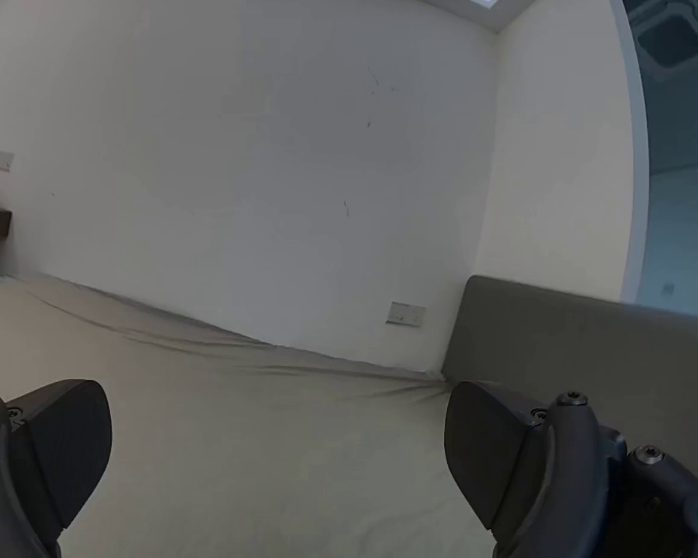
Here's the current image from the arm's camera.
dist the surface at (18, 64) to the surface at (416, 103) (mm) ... 2183
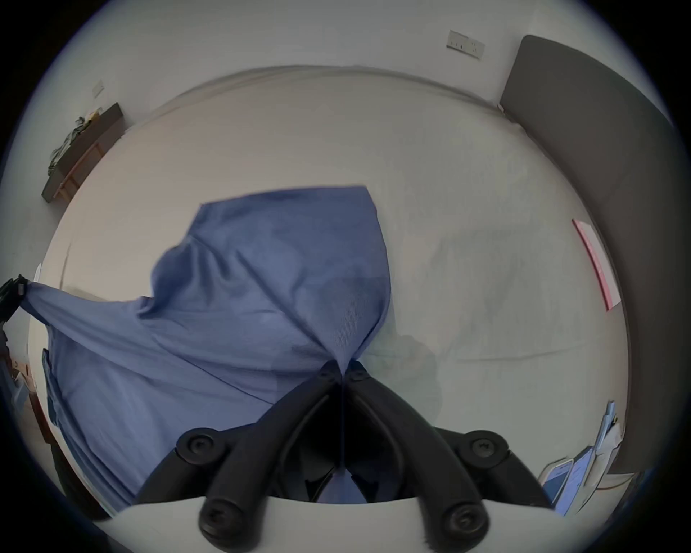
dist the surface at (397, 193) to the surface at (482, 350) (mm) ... 181
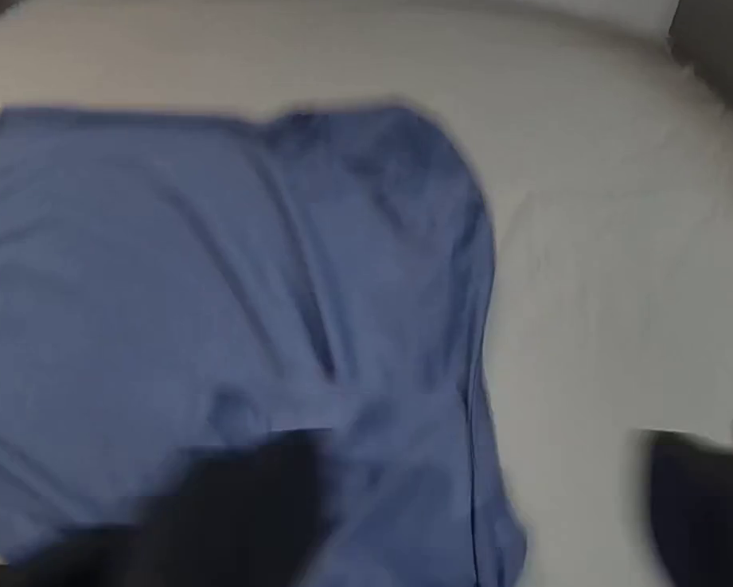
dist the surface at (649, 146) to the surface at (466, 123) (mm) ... 288
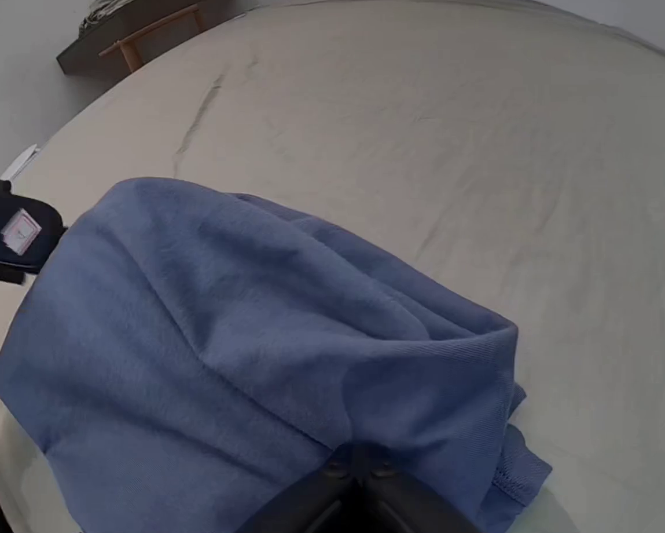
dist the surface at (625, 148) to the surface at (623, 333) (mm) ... 209
